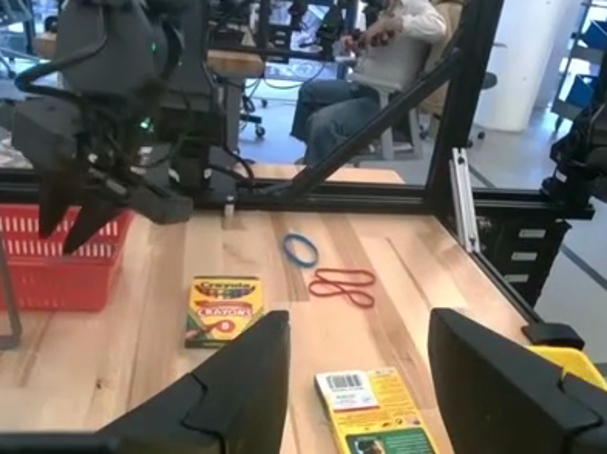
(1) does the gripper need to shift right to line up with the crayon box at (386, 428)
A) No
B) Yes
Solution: B
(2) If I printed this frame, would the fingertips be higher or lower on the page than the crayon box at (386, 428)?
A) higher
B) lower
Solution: A
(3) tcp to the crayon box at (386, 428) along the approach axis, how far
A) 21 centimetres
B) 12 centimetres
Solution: A
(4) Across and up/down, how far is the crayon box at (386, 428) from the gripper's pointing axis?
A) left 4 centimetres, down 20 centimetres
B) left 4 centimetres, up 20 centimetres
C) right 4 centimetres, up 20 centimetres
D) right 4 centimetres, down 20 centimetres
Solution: D
